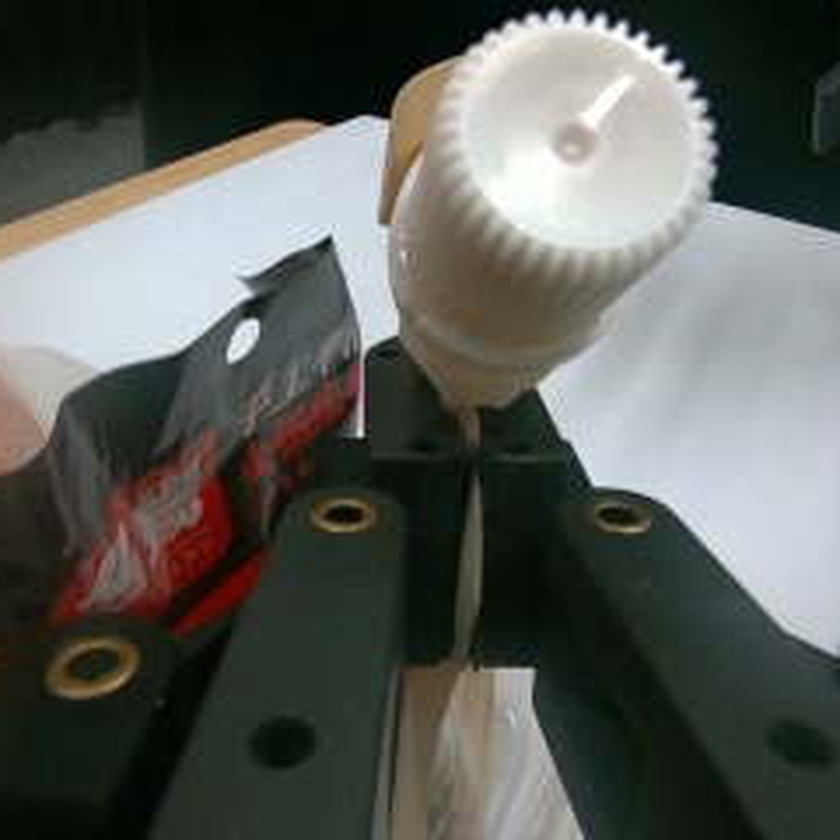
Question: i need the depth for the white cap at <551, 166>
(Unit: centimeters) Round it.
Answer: Somewhere near 7 centimeters.

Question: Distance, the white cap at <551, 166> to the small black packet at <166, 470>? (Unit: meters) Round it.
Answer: Best guess: 0.08 meters.

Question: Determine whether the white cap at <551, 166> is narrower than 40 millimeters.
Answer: yep

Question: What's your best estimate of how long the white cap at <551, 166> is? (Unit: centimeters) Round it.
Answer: My estimate is 4 centimeters.

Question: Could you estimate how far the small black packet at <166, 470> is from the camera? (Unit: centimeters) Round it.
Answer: It's roughly 12 centimeters from the lens.

